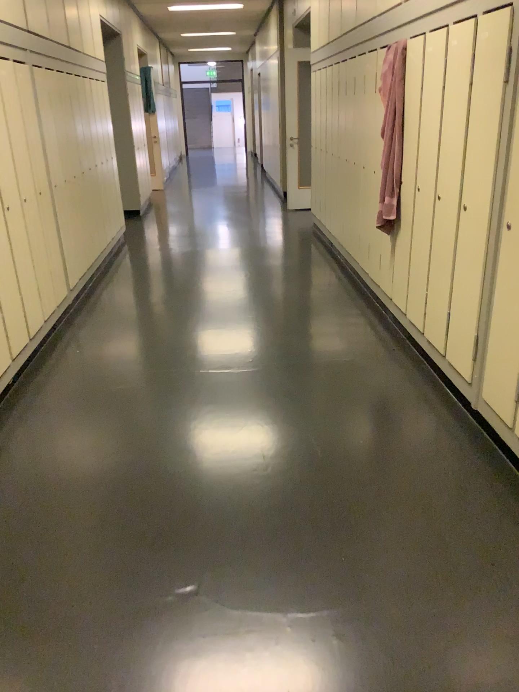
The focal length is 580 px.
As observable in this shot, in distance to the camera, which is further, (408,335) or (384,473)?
(408,335)

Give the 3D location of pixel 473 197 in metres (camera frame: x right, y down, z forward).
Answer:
(0.93, -0.61, 2.50)

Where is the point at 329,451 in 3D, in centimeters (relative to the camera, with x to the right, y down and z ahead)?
(32, 51, 257)

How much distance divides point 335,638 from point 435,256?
1989 millimetres

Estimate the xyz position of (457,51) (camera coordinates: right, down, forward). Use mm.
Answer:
(910, -1315, 2637)

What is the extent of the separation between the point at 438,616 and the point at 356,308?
2829mm

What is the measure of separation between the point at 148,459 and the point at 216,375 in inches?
34.7

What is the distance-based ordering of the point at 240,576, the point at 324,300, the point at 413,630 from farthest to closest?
the point at 324,300, the point at 240,576, the point at 413,630

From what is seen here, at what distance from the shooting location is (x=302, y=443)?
2643 millimetres

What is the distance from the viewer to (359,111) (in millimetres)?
4449

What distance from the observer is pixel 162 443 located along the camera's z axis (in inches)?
106

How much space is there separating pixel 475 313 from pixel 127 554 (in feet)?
5.69

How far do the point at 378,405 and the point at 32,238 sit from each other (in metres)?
2.32

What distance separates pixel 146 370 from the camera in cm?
344

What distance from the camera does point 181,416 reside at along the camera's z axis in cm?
292

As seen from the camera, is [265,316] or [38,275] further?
[265,316]

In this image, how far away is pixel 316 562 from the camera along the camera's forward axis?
1.94 m

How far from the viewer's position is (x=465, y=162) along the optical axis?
2576 millimetres

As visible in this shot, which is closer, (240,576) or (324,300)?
(240,576)

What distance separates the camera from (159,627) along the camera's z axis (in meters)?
1.74

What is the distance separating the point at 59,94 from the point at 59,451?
3.12m

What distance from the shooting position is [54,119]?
4.29 meters

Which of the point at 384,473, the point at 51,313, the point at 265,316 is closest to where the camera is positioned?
the point at 384,473
